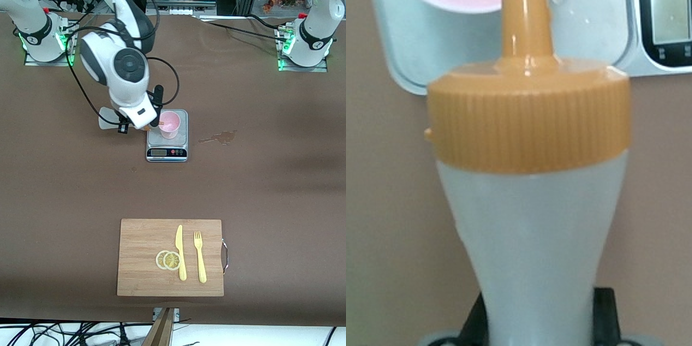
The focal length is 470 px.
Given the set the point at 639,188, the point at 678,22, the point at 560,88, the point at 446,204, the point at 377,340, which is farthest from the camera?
the point at 377,340

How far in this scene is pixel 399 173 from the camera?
13.80 inches

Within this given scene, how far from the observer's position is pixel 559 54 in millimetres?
252

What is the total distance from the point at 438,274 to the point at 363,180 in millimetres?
90

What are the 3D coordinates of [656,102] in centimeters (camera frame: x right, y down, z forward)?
(8.6, -4.4, 28.1)

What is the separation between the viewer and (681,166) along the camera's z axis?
0.291 meters

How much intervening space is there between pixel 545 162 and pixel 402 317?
33.4 centimetres

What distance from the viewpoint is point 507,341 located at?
0.420 ft

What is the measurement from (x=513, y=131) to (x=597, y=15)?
162 mm

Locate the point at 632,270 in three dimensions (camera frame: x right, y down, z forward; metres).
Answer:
(0.081, 0.070, 0.328)

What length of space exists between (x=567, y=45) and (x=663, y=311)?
206 millimetres

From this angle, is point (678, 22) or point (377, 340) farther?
point (377, 340)

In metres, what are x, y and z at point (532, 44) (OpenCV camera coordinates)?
(0.003, -0.031, 0.109)

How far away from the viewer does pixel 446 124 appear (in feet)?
0.356

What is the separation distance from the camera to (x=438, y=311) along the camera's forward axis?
38.8 centimetres

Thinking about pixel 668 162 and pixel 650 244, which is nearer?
pixel 668 162

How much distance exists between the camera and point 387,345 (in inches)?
16.35

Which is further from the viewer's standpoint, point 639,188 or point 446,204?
point 446,204

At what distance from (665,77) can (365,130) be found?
0.695 ft

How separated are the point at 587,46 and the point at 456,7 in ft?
0.318

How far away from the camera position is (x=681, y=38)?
0.804ft

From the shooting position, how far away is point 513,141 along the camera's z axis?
4.04 inches

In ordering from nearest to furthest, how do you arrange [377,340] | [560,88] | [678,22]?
[560,88] → [678,22] → [377,340]
